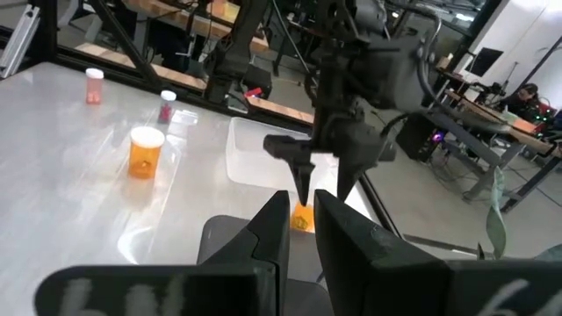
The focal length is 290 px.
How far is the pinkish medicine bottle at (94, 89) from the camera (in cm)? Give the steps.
Physical size ≈ 6.3 cm
Opposite edges: (94, 68), (94, 104)
Apparent size = 104 - 68 = 36 px
Depth = focal length × physical size / apparent size = 290 × 6.3 / 36 = 50.8 cm
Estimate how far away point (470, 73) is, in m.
3.598
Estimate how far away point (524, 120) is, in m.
2.827
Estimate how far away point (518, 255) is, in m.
2.345
